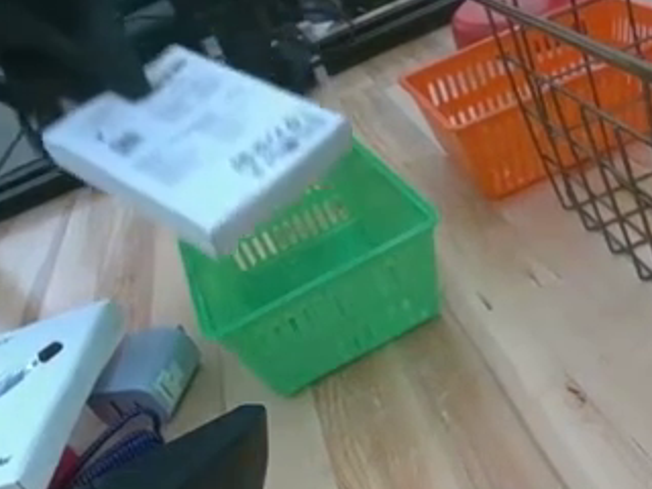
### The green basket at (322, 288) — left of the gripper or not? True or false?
True.

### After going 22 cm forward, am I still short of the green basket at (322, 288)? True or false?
False.

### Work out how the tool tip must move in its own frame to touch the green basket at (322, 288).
Left 4.5 cm, then down 3.1 cm, then forward 16.9 cm.

